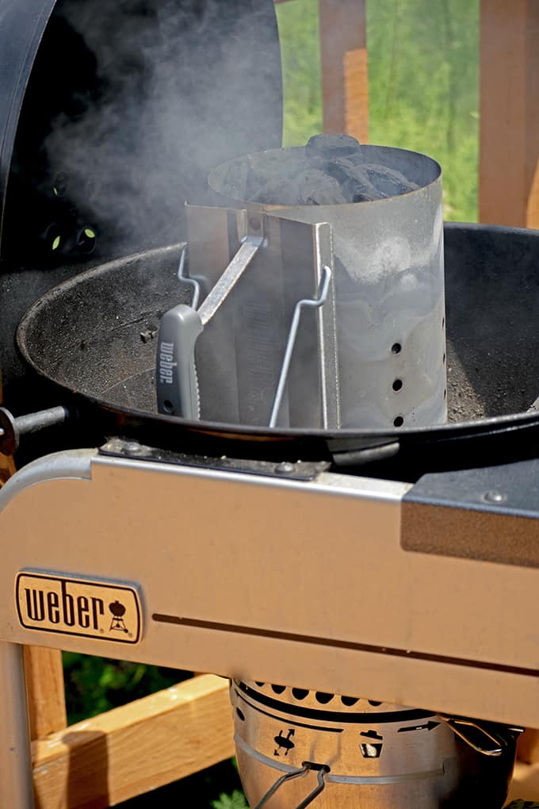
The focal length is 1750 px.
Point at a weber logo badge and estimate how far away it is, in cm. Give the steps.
Pixel: (78, 607)
Edges: (15, 596), (139, 619)
Apparent size = √((139 - 15)² + (619 - 596)²) = 126 px
True size ≈ 9.4 cm
Depth = focal length · true size / apparent size = 1750 · 9.4 / 126 = 130.6 cm
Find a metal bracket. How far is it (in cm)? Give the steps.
Pixel: (214, 463)
Edges: (99, 449), (326, 470)
Apparent size = √((326 - 99)² + (470 - 449)²) = 228 px
True size ≈ 16.2 cm
Depth = focal length · true size / apparent size = 1750 · 16.2 / 228 = 124.3 cm
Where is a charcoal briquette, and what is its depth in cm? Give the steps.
Pixel: (332, 147)
Edges: (305, 148), (361, 145)
Apparent size = √((361 - 305)² + (148 - 145)²) = 56 px
True size ≈ 4.7 cm
Depth = focal length · true size / apparent size = 1750 · 4.7 / 56 = 146.9 cm
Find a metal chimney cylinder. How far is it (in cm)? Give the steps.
Pixel: (376, 286)
Edges: (301, 148), (425, 425)
Apparent size = √((425 - 301)² + (425 - 148)²) = 303 px
True size ≈ 24.9 cm
Depth = focal length · true size / apparent size = 1750 · 24.9 / 303 = 143.8 cm
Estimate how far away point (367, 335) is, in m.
1.43
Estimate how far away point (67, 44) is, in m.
1.61
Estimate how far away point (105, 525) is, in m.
1.27
